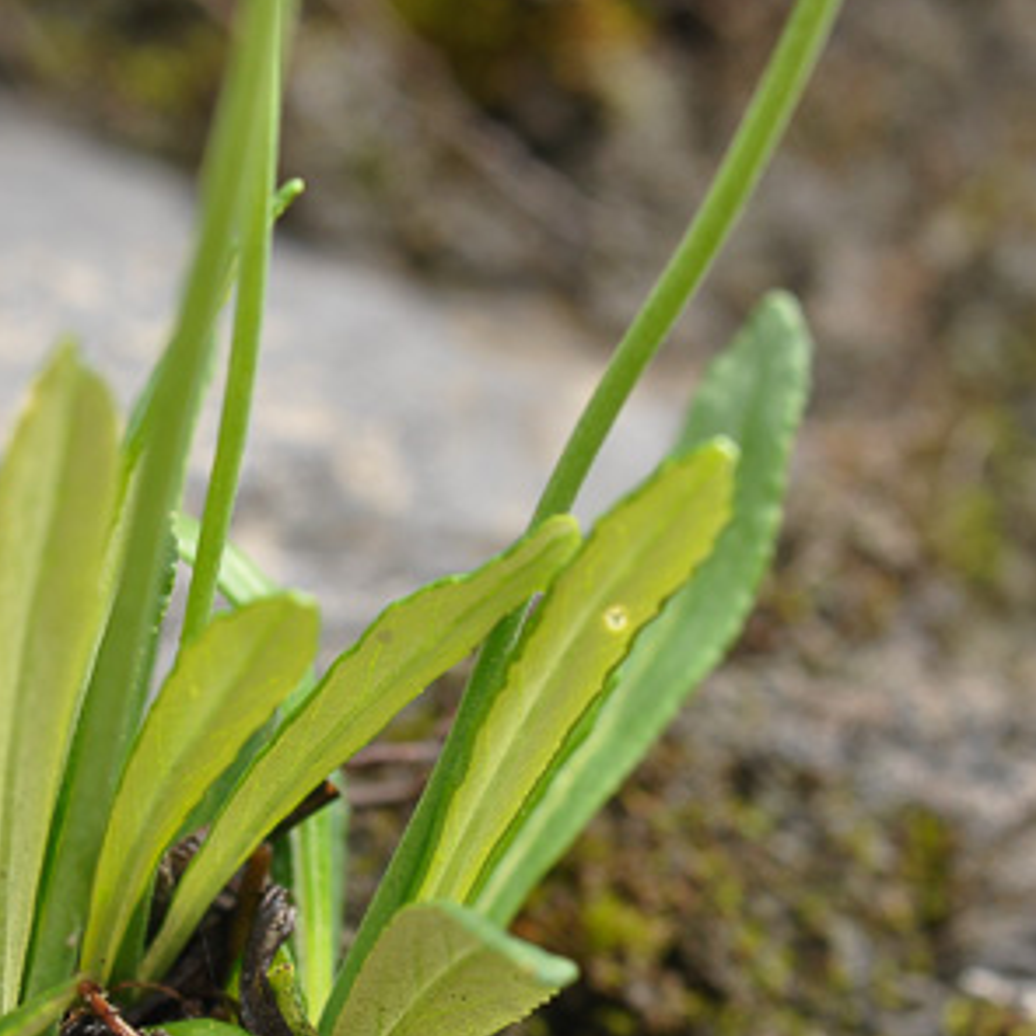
| the slender stem seen at (243, 334) real width | 0.002 m |
| the green leaf seen at (36, 719) distance from viewpoint | 0.140 m |
